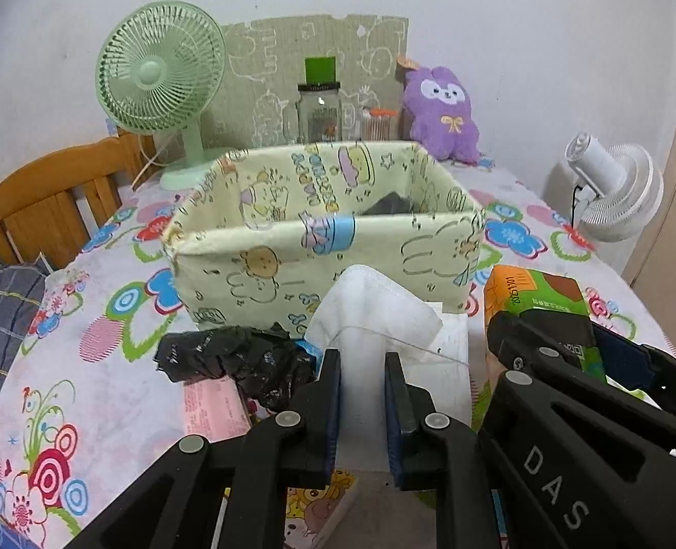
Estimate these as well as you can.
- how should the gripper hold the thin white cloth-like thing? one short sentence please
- pinch it gently between the fingertips and lift it slowly so it doesn't tear or snag.
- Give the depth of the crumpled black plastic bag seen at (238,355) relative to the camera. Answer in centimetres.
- Around 17.0 centimeters.
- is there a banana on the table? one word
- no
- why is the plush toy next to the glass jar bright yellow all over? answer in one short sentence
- the plush toy is actually purple, with just a small yellow bow.
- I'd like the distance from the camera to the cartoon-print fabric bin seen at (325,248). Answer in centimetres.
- The cartoon-print fabric bin seen at (325,248) sits about 17.0 centimeters away.
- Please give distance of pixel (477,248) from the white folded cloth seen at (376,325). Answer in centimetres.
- My estimate is 10.1 centimeters.
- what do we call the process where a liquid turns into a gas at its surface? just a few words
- evaporation
